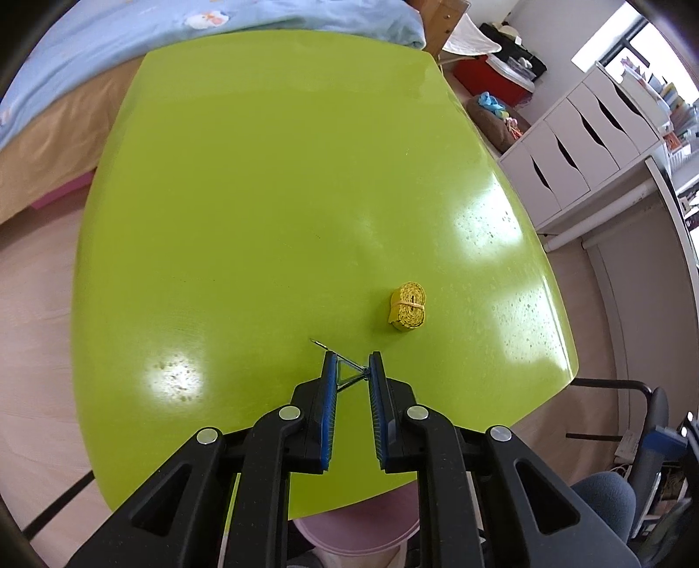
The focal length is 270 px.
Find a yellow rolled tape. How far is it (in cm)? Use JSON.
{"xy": [409, 306], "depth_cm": 15.9}
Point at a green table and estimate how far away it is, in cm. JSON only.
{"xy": [271, 183], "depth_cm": 17.4}
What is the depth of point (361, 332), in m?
0.160
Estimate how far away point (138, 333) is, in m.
0.122
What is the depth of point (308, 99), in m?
0.213
